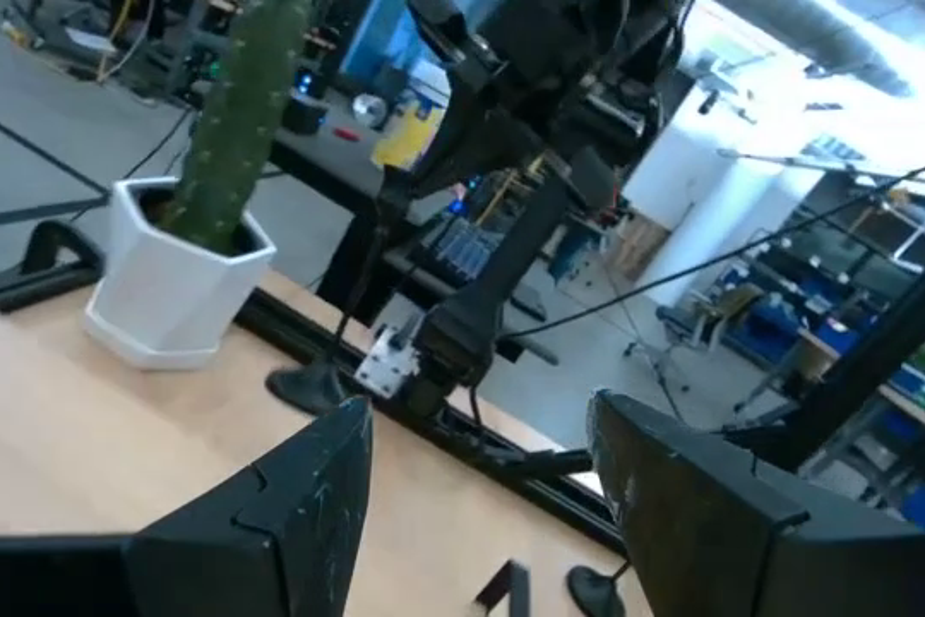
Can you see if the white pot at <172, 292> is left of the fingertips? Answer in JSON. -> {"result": true}
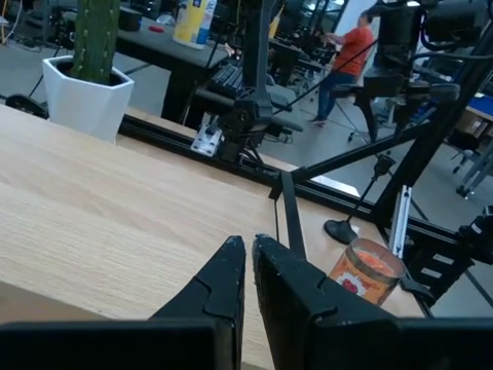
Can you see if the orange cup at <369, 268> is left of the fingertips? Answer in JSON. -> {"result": false}
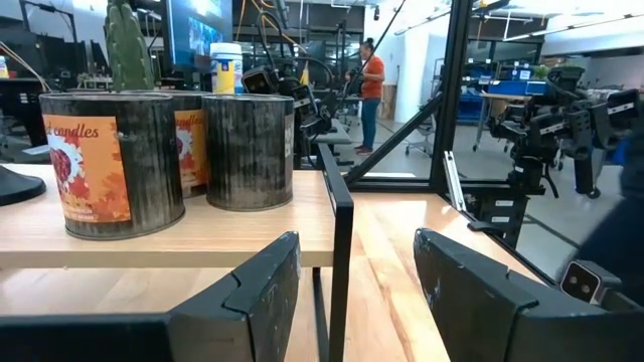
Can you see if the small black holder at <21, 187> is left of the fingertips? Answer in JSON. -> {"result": true}
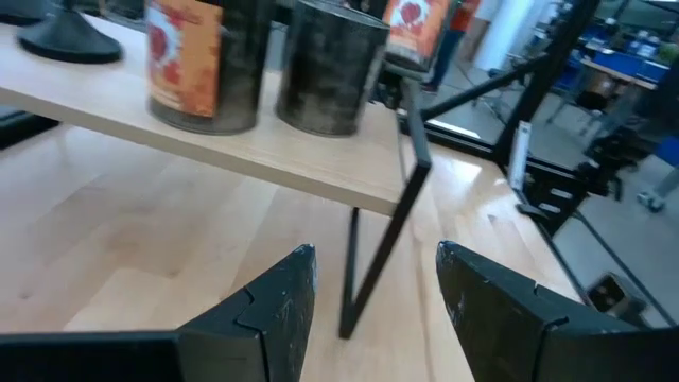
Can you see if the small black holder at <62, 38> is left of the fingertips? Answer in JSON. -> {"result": true}
